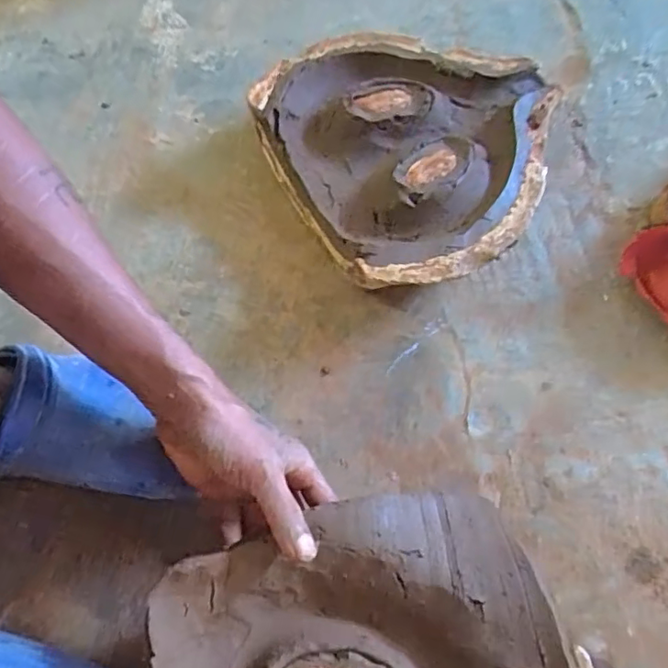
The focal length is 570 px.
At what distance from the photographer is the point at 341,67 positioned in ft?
1.819

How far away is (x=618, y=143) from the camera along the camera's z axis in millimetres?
560

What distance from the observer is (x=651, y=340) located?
0.483 meters

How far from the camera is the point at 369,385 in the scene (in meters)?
0.488

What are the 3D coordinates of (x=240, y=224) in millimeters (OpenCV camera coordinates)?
(-91, -107, 560)

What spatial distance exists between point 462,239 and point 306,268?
145 mm

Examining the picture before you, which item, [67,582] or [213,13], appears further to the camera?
[213,13]

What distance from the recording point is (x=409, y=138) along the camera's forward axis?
526 millimetres

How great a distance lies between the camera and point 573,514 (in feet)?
1.429

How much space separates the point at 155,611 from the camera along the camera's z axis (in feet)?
1.173

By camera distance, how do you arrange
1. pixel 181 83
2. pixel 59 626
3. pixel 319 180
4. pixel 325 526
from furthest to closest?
pixel 181 83 > pixel 319 180 > pixel 59 626 > pixel 325 526

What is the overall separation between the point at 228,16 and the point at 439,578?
0.649 m

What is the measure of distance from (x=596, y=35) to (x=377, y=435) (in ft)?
1.617

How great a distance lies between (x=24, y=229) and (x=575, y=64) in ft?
1.802

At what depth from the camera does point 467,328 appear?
49.8 cm

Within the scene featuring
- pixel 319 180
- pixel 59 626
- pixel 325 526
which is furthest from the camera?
pixel 319 180

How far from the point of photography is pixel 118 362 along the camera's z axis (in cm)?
37.0

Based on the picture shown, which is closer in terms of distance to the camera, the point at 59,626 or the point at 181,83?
the point at 59,626

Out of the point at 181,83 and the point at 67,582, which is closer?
the point at 67,582

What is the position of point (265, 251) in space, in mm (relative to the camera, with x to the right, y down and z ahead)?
(-65, -78, 544)

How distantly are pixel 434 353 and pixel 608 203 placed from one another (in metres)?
0.225

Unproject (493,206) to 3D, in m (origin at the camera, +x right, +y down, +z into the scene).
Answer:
(0.132, -0.106, 0.477)

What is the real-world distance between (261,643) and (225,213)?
1.232 ft
